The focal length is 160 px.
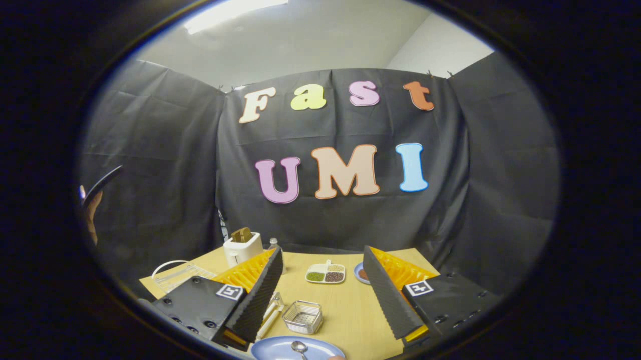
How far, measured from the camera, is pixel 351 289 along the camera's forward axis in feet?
1.541

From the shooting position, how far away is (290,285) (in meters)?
0.516

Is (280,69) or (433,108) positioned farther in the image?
(280,69)

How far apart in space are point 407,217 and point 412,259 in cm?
26.5

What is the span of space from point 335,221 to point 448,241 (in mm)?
702

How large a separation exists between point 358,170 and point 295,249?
0.659 m

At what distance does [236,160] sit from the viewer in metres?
1.008

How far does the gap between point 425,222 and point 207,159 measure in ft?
4.765

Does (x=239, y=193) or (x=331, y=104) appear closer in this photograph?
(x=331, y=104)

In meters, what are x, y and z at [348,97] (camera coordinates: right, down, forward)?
(0.153, -0.633, 0.862)

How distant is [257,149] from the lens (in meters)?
0.985

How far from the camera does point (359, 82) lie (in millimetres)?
848

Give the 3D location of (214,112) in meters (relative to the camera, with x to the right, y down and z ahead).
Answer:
(-0.872, -0.674, 0.953)

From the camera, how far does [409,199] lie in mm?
781

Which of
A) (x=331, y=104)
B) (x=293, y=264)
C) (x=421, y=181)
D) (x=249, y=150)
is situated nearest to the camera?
(x=293, y=264)

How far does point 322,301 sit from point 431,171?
2.846ft

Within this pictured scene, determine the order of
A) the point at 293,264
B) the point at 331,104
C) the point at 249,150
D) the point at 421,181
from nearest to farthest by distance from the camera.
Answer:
1. the point at 293,264
2. the point at 421,181
3. the point at 331,104
4. the point at 249,150

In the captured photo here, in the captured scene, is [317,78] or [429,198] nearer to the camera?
[429,198]

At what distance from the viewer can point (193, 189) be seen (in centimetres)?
81.3

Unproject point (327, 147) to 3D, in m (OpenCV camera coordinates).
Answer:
(0.018, -0.252, 0.890)

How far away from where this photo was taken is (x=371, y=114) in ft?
2.756

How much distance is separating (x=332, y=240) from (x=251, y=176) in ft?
2.244

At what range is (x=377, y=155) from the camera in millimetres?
833
